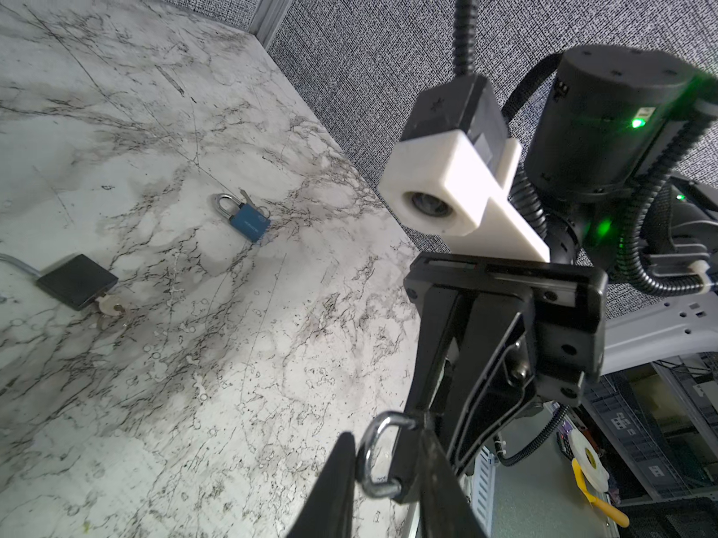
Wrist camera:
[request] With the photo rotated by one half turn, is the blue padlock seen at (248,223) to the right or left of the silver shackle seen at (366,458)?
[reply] right
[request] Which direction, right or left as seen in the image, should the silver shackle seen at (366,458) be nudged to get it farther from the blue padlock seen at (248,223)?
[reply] right
